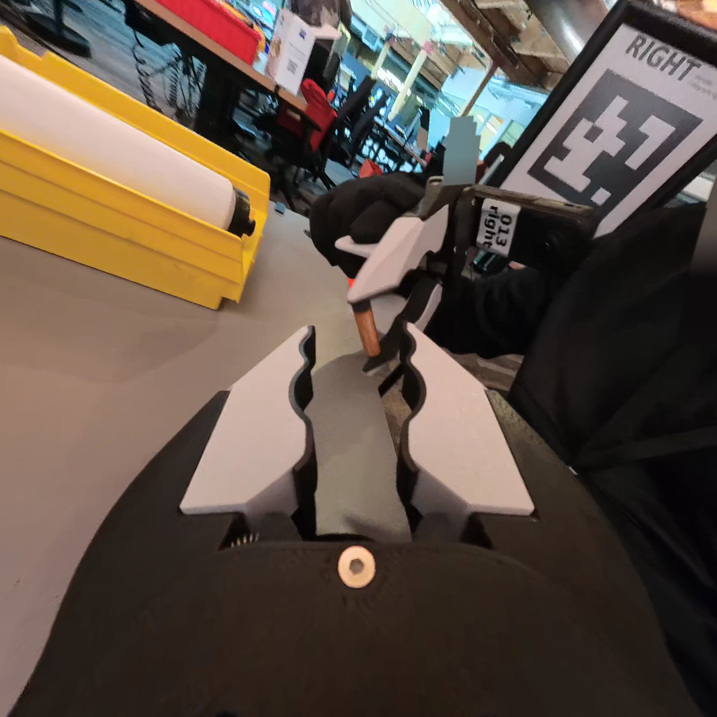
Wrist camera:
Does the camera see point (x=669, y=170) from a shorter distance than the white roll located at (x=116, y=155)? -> no
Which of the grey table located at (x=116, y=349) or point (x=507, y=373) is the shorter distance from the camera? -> the grey table located at (x=116, y=349)
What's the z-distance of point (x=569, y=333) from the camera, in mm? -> about 321 mm
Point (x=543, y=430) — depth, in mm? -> about 297 mm
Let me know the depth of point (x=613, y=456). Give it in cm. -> about 24.4 cm
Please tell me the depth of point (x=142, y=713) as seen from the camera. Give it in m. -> about 0.036 m
